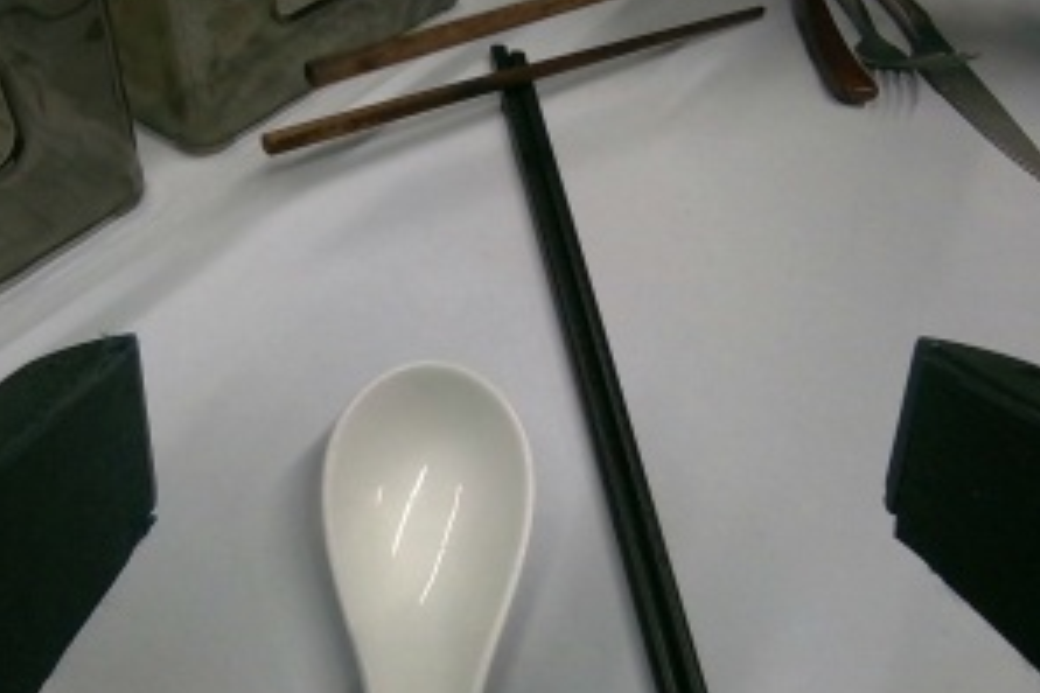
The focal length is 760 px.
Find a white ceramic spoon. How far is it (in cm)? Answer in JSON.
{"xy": [428, 470], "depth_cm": 15.5}
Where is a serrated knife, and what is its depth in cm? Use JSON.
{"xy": [954, 78], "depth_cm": 32.0}
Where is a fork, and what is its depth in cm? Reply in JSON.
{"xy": [880, 57], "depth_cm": 32.4}
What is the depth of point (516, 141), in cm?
25.3
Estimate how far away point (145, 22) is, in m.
0.207
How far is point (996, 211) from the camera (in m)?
0.262
